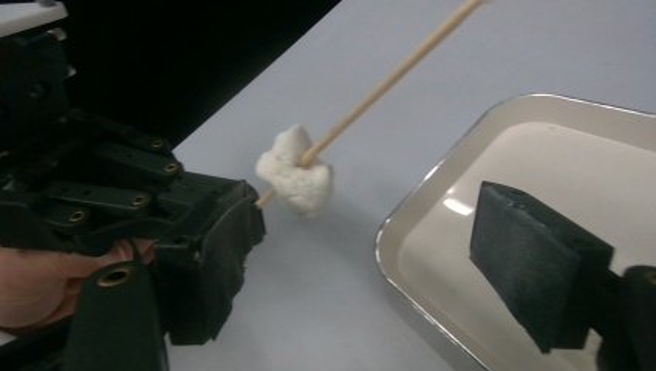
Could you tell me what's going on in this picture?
A soft-looking white lump is pierced by a thin wooden stick above a pale table, with dark gripper jaws on either side, a cream tray on the right and part of a hand at the left edge.

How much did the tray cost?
I can't tell the tray's price from a photo.

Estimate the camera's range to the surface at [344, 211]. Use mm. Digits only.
250

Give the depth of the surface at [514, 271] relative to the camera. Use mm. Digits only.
87

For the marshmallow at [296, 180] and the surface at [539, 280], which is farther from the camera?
marshmallow at [296, 180]

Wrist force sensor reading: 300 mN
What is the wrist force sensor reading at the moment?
The wrist force sensor reads 300 mN.

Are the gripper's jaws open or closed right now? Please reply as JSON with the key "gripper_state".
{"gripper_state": "open"}

